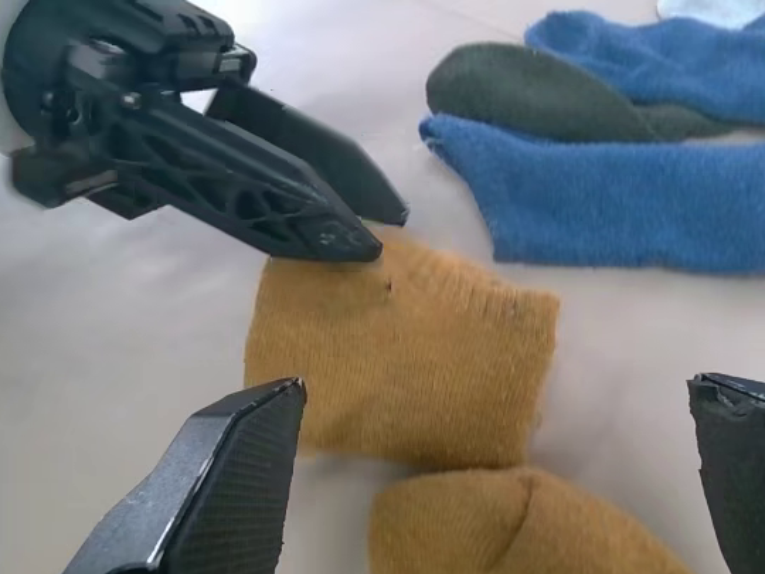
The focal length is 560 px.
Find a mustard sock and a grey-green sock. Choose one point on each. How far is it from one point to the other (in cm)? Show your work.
Mustard sock: pixel (421, 355), depth ≈ 15.2 cm
Grey-green sock: pixel (519, 88), depth ≈ 25.3 cm
Offset in the image plane ≈ 12.6 cm
Depth offset = 25.3 - 15.2 = 10.1 cm
Total distance = sqrt(offset in the image plane^2 + depth offset^2) = sqrt(12.6^2 + 10.1^2) = 16.1 cm
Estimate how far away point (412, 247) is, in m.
0.165
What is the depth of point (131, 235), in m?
0.224
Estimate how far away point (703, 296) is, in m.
0.200
